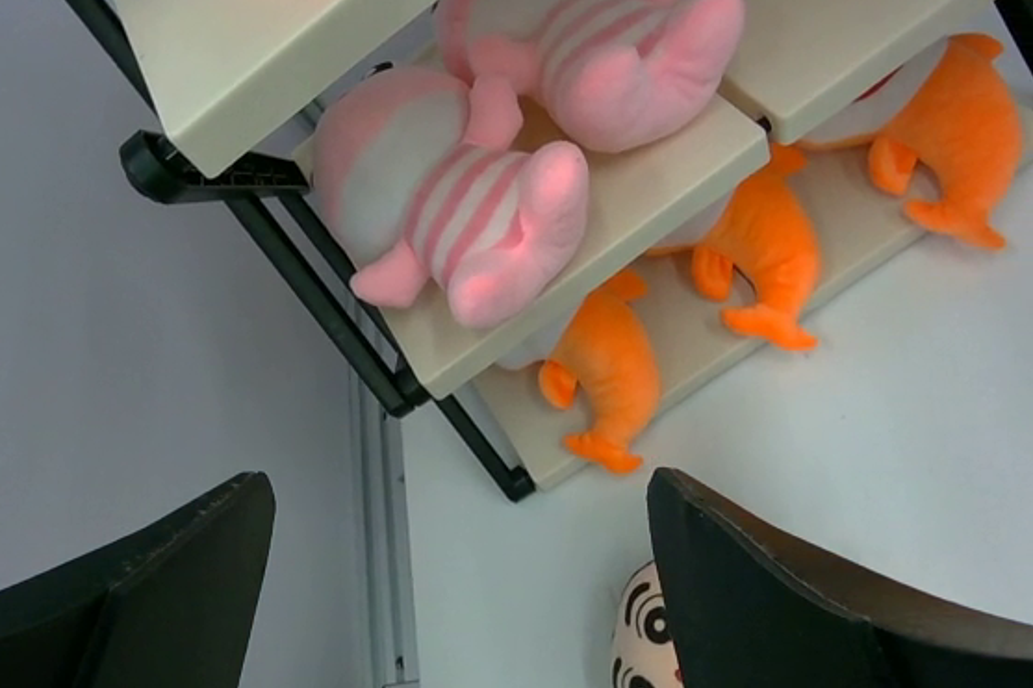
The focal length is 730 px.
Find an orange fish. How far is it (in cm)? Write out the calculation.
Pixel: (601, 353)
Edge pixels: (541, 385), (654, 367)
Apparent span = √((654 - 541)² + (385 - 367)²) = 114 px
True span ≈ 8.8 cm
Distance from the camera = focal length · true span / apparent span = 730 · 8.8 / 114 = 56.4 cm
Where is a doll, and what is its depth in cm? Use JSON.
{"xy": [425, 190], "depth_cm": 37.9}
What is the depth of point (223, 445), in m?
0.57
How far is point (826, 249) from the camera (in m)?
0.55
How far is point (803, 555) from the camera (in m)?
0.10
